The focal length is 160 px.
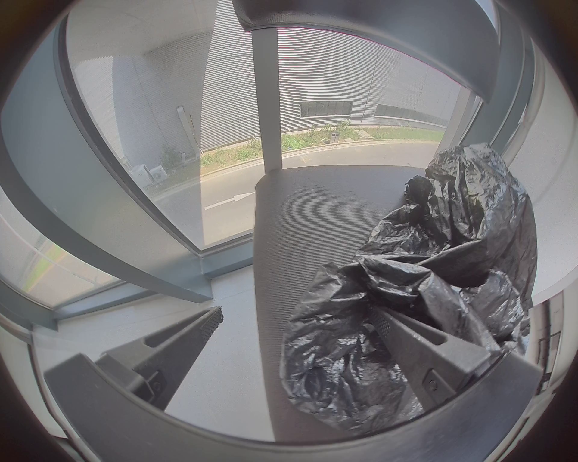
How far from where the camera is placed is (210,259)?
20.84 inches

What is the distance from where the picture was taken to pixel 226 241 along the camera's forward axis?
0.559 m

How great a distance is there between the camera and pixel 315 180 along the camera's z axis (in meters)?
0.202

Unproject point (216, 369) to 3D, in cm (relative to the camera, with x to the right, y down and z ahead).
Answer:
(-24.6, 46.1, 39.0)

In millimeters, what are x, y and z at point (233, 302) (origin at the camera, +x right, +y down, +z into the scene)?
(-202, 248, 513)

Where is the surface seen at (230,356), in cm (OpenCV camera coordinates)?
(-19.8, 41.6, 41.9)

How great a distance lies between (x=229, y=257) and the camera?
53.6 cm

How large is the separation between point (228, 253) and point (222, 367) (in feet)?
1.328

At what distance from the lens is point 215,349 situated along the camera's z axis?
16.81 inches

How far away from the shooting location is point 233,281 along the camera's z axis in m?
0.550

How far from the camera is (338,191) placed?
19.6cm

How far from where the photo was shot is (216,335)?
0.453m

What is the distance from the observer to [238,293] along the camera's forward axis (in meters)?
0.530
